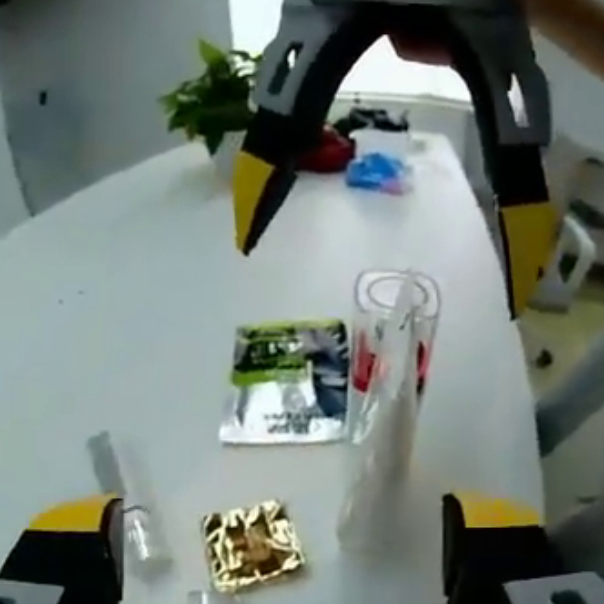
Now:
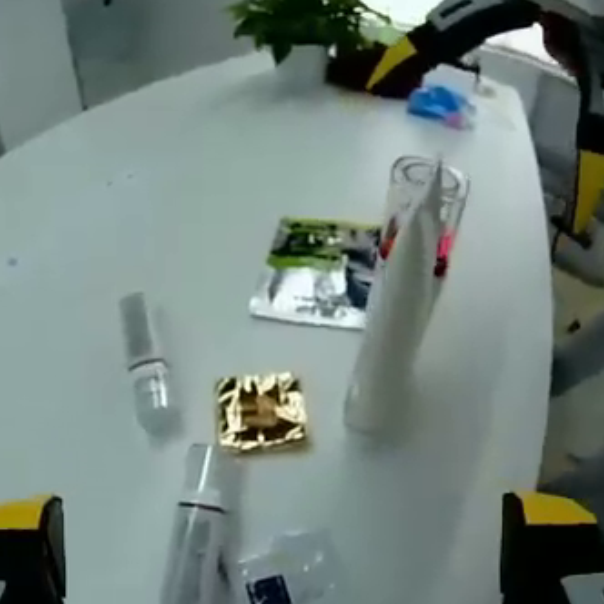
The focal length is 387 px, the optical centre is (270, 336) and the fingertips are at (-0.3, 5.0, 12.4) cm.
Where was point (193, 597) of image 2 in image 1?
out of view
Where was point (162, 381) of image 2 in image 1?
[144, 529]
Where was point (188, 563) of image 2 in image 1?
out of view
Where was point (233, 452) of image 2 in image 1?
[231, 590]
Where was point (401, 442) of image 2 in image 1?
[400, 553]
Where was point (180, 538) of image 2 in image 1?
out of view
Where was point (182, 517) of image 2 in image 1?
out of view
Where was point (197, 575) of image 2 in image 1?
out of view
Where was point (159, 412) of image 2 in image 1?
[146, 562]
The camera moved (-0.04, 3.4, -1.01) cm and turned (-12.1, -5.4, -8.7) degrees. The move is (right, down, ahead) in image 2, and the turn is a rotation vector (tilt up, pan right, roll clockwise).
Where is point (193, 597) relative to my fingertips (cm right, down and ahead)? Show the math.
In image 1: out of view, so can't triangulate
Estimated depth ≈ 16.7 cm
Right of the camera ≈ -4.1 cm
Down from the camera ≈ 13.8 cm
Offset = (right, down, depth) - fingertips = (-4.1, 13.8, 16.7) - (-0.3, 5.0, 12.4) = (-3.8, 8.8, 4.3) cm
Would closing now pinch that exact spot? no
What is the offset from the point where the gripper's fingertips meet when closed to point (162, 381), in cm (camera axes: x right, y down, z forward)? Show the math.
In image 1: (144, 529)
Lens distortion: too large to triangulate
Estimated depth ≈ 26.0 cm
Right of the camera ≈ -7.5 cm
Down from the camera ≈ 3.1 cm
Offset = (right, down, depth) - fingertips = (-7.5, 3.1, 26.0) - (-0.3, 5.0, 12.4) = (-7.2, -1.9, 13.6) cm
Would closing now pinch that exact spot? no
